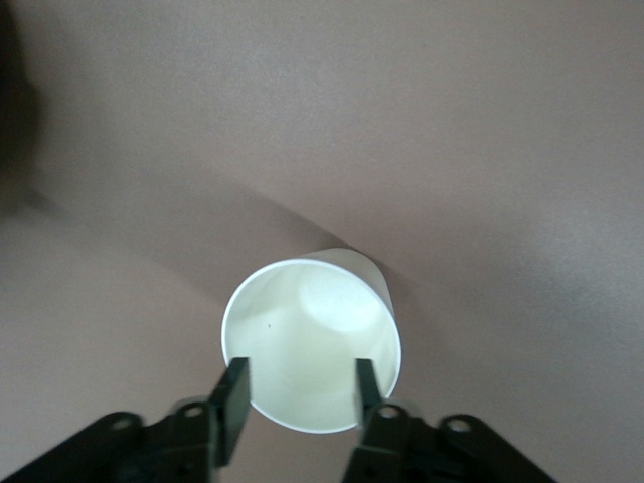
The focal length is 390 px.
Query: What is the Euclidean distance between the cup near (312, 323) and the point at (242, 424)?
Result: 9.2 centimeters
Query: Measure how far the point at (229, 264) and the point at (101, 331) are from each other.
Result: 10.8 centimeters
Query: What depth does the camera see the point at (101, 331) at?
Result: 26.7 centimeters
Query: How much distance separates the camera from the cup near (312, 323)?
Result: 23.7 centimeters
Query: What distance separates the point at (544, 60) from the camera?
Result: 20.5 centimeters
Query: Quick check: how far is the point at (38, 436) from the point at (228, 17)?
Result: 32.4 centimeters
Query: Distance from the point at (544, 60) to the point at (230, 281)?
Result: 21.9 centimeters
